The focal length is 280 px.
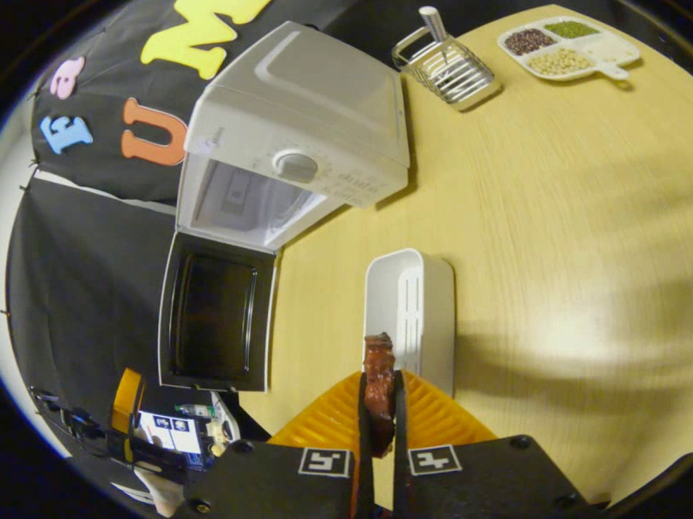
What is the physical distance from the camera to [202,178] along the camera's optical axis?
325 mm

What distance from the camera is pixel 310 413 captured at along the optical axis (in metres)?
0.094

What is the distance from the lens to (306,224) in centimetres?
46.5

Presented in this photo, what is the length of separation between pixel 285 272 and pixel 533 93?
0.536 meters

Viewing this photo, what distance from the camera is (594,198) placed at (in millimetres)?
134

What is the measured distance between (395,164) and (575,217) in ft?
0.609

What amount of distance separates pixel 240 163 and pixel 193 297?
0.352m

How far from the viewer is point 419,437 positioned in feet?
0.241

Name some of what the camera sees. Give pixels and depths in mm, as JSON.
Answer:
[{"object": "white tray", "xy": [411, 310], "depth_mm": 238}, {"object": "food", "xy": [379, 378], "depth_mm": 114}, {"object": "microwave oven", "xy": [295, 147], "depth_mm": 236}]

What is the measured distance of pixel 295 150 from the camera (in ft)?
0.782

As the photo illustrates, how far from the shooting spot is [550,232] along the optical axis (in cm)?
16.3

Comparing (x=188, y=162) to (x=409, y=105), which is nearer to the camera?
(x=188, y=162)

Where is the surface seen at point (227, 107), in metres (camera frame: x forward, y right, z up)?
(0.180, -0.102, 0.143)

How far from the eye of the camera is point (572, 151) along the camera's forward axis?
0.151 metres

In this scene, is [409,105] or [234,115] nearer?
[234,115]

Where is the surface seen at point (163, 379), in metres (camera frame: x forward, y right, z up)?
(0.381, -0.350, -0.248)

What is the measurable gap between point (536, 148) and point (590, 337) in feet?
0.602
